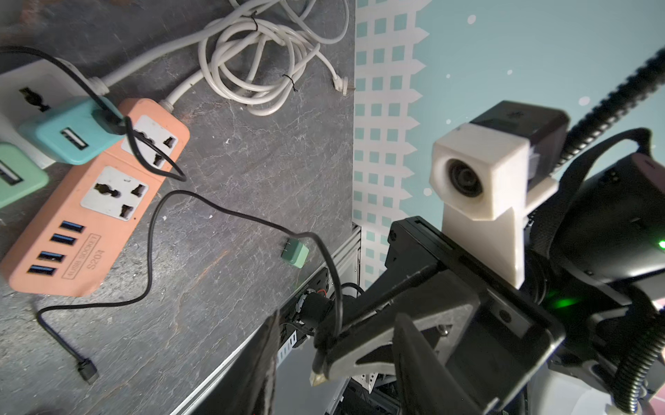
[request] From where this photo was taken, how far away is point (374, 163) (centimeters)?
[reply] about 67.6 cm
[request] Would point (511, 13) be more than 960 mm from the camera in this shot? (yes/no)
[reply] no
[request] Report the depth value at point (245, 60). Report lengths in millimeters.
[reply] about 307 mm
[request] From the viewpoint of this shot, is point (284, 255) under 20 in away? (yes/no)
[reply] yes
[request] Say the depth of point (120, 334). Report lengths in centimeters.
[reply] about 23.3 cm
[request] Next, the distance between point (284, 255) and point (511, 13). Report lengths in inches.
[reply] about 24.2 in
